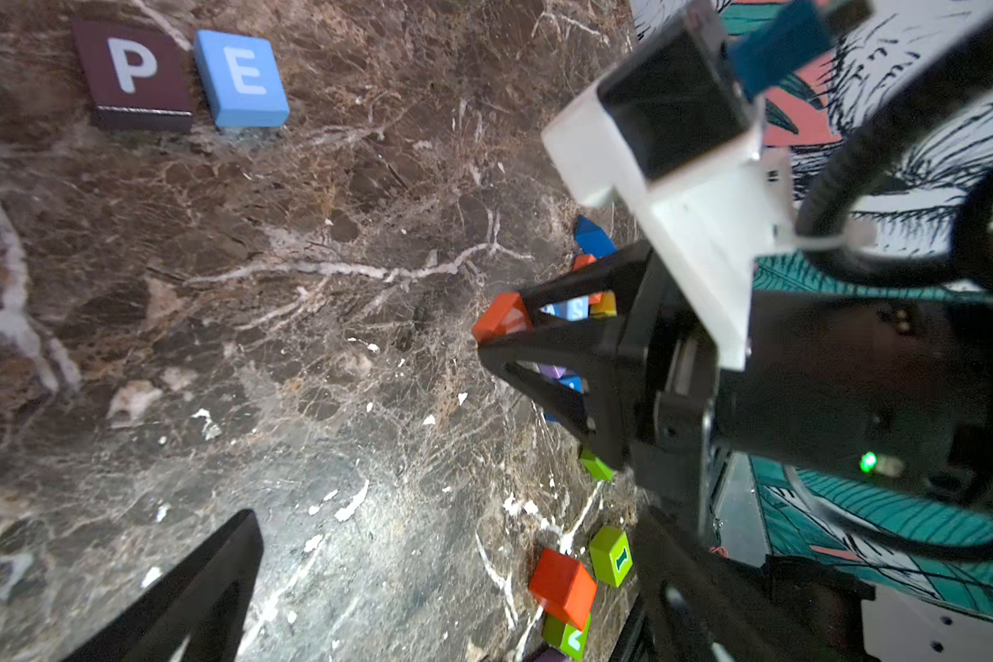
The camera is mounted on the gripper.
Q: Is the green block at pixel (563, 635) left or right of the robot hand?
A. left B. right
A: B. right
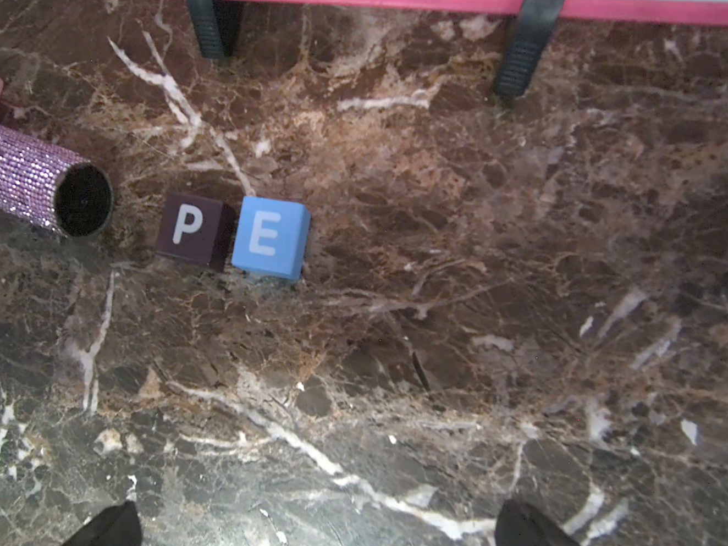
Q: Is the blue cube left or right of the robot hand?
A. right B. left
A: B. left
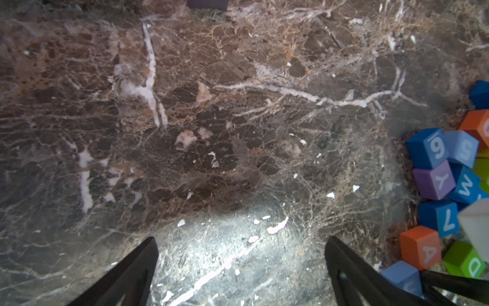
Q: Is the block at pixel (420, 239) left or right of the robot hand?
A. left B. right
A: B. right
